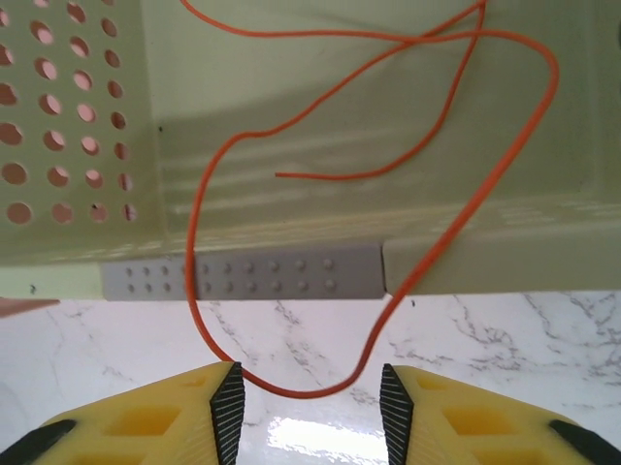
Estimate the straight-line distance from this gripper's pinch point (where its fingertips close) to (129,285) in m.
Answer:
0.054

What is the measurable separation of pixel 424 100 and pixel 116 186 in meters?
0.141

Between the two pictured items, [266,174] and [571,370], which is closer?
[571,370]

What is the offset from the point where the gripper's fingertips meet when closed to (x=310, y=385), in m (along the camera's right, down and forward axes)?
(-0.001, 0.033, 0.081)

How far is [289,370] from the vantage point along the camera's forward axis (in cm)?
17.8

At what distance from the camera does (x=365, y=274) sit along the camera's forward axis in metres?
0.074

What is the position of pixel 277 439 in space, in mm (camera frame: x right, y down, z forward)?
(-16, 98, 182)

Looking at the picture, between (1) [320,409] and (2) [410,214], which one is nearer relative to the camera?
(2) [410,214]

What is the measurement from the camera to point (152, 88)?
0.197 m

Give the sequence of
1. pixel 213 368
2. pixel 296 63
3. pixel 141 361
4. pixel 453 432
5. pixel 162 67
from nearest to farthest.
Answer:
pixel 453 432, pixel 213 368, pixel 296 63, pixel 162 67, pixel 141 361

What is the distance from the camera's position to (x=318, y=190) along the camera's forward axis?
16.4cm

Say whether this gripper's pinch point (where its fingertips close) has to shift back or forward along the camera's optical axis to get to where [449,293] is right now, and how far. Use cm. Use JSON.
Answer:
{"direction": "back", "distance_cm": 2.4}

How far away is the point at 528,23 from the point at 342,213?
9.3 cm

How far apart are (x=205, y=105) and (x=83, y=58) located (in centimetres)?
5.5

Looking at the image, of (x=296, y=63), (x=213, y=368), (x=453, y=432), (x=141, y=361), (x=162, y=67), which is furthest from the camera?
(x=141, y=361)

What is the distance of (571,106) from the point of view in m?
0.125

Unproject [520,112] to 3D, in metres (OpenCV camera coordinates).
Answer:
(0.072, -0.042, 0.131)

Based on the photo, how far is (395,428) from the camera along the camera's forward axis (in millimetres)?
80

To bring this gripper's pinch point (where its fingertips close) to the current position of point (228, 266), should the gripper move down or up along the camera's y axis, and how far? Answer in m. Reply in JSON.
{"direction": "up", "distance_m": 0.028}

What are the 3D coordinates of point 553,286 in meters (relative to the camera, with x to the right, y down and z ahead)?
(0.040, 0.008, 0.063)

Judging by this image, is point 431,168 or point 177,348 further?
point 177,348

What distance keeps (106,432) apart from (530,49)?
6.23 inches

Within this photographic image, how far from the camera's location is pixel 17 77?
0.145m

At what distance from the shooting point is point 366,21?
0.151 metres

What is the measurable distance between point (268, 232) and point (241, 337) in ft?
0.185

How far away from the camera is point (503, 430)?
64 millimetres

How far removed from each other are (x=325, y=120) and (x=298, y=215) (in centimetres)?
4.2
